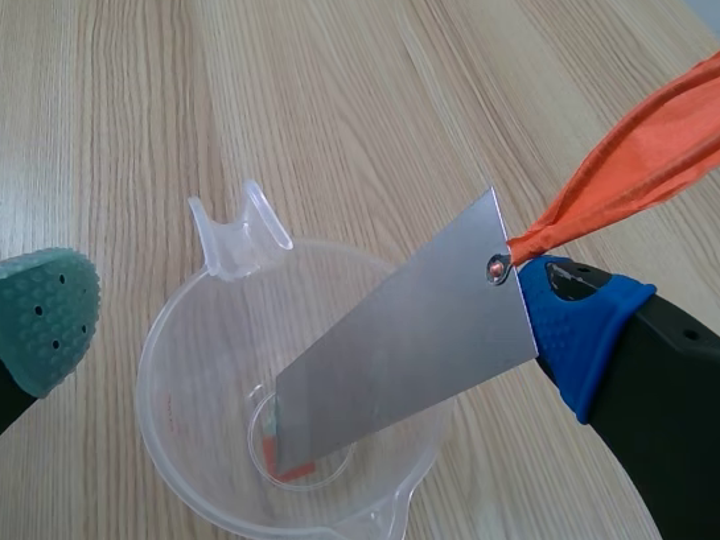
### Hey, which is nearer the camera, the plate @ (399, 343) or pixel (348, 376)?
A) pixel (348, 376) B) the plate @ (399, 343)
B

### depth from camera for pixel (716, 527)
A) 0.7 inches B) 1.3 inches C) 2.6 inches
C

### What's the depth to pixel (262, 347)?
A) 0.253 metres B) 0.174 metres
A

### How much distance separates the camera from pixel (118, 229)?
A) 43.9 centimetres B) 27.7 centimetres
B

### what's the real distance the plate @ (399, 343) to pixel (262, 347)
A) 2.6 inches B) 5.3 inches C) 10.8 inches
B

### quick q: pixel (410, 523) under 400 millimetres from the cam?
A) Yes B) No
A

